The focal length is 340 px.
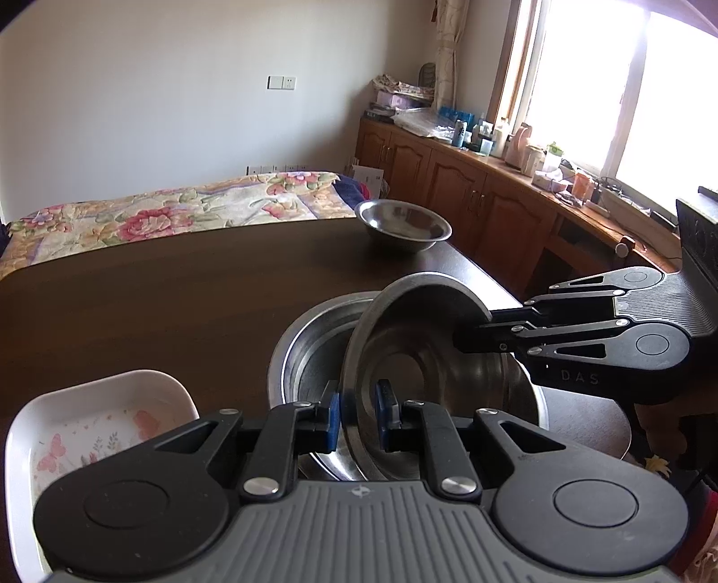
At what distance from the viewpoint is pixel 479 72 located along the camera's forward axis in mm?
1534

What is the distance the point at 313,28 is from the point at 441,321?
7.100 ft

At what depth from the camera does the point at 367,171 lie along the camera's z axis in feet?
6.55

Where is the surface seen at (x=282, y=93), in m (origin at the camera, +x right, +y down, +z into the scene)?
(-0.508, -1.336, 1.685)

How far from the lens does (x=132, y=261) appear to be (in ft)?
1.06

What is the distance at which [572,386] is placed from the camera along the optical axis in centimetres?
13.2

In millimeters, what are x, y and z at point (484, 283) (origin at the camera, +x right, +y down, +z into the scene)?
(158, -38, 426)

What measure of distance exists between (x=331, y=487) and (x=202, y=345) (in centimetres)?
23.0

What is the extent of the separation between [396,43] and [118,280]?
2343 millimetres

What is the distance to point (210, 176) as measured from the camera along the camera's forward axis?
1.82 metres

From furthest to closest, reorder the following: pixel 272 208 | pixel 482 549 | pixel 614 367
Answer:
pixel 272 208
pixel 614 367
pixel 482 549

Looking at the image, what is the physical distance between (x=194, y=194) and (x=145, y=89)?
982 mm

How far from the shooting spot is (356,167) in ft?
6.61

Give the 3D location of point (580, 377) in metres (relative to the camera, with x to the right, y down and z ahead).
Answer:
(0.097, 0.029, 0.127)

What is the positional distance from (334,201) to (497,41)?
1.44m

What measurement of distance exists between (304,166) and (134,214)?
137.7cm

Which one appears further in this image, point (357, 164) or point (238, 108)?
point (357, 164)

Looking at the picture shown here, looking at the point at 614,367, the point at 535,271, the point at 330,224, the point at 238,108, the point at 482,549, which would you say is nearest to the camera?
the point at 482,549

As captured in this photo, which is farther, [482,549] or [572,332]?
[572,332]

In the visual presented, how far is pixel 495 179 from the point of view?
1293mm

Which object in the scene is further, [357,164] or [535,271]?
[357,164]

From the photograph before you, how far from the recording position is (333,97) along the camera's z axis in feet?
6.06

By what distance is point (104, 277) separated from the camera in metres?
0.29
